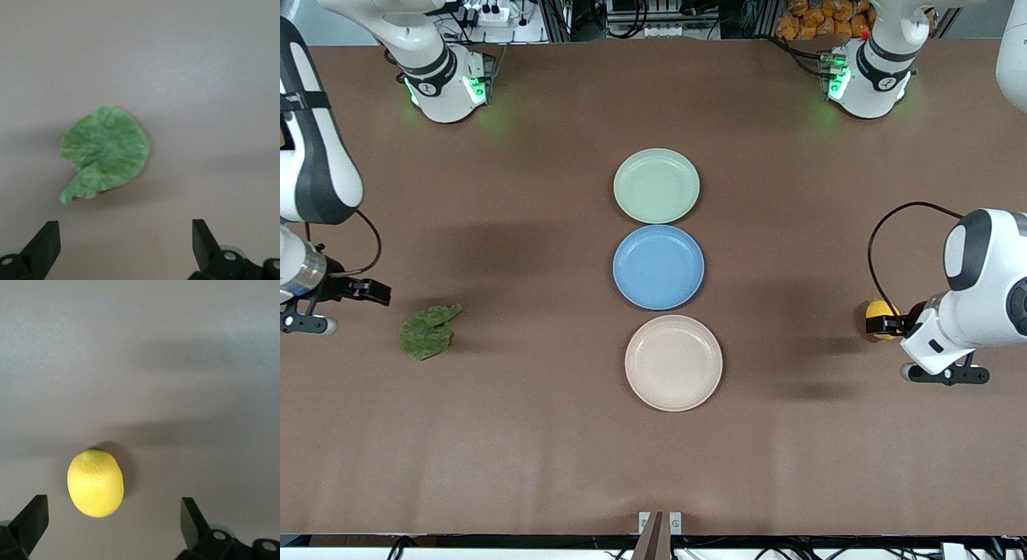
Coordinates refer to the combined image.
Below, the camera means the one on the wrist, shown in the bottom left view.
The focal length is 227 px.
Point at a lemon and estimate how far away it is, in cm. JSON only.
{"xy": [95, 483], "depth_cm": 23.5}
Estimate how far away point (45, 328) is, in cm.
24.4
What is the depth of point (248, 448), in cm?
28.7
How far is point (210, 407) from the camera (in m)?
0.271
